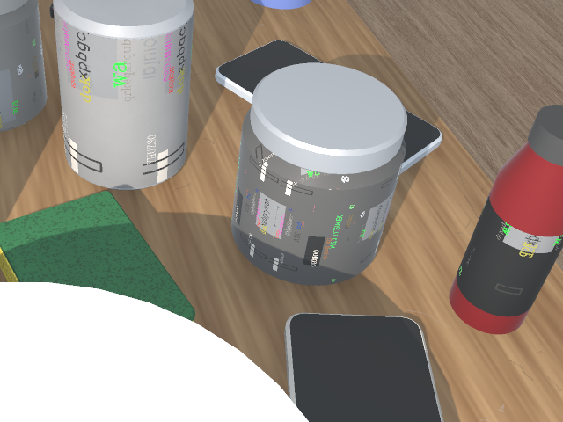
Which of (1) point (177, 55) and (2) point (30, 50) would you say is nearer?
(1) point (177, 55)

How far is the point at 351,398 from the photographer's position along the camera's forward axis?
1.192 feet

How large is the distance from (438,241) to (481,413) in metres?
0.119

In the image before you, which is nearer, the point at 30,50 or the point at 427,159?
the point at 30,50

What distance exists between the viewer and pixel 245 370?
240 millimetres

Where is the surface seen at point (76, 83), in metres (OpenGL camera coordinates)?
(-0.110, 0.068, -0.415)

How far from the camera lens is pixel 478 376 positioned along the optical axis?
1.288ft

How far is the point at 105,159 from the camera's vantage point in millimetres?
442

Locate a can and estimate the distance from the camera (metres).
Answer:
(124, 88), 0.409 metres

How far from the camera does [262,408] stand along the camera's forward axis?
24.3 centimetres

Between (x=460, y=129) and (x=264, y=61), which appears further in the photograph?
(x=460, y=129)

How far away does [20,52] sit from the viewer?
1.497 feet

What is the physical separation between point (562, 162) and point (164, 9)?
214 mm

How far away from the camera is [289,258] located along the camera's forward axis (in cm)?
40.4

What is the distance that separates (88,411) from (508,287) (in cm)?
21.4

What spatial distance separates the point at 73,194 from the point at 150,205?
0.150 feet

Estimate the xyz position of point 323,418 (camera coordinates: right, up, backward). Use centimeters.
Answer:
(1.9, -9.5, -35.3)

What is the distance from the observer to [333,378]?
37.1cm
